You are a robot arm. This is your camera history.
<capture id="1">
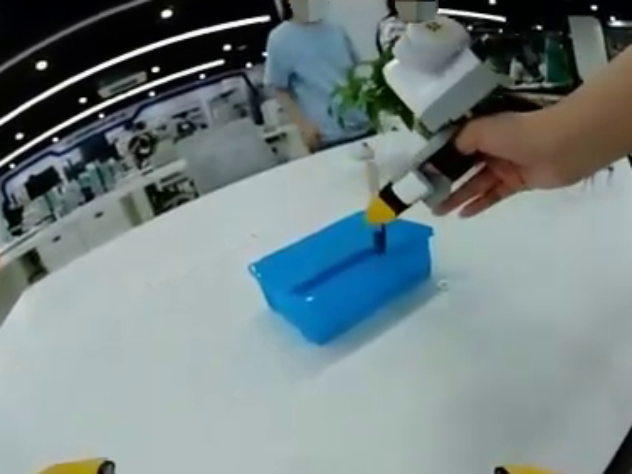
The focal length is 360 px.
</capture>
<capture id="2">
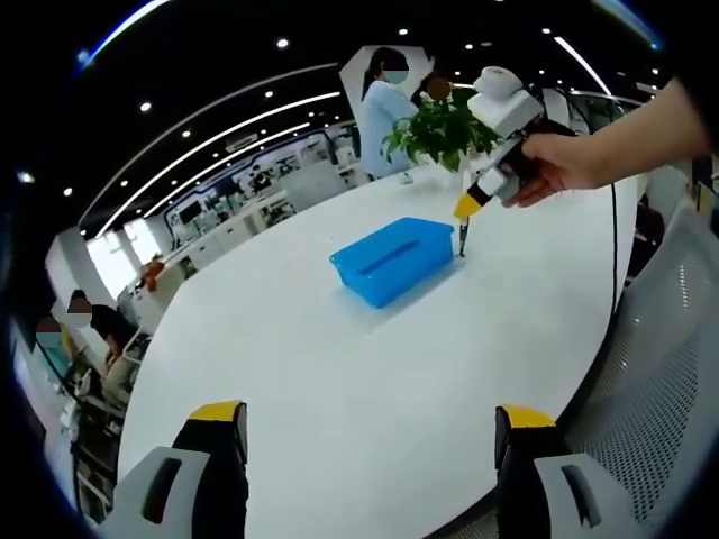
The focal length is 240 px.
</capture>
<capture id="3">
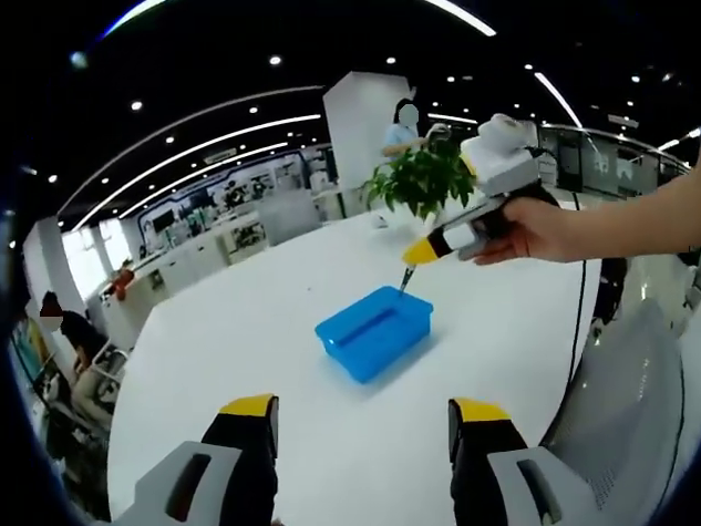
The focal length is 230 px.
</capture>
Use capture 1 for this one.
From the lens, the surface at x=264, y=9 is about 4.1 m away.
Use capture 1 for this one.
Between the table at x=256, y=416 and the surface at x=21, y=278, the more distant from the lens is the surface at x=21, y=278.
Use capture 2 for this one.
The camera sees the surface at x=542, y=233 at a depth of 0.3 m.
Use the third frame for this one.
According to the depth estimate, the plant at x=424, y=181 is 0.6 m from the camera.
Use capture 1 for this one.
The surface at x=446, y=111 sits 0.2 m from the camera.
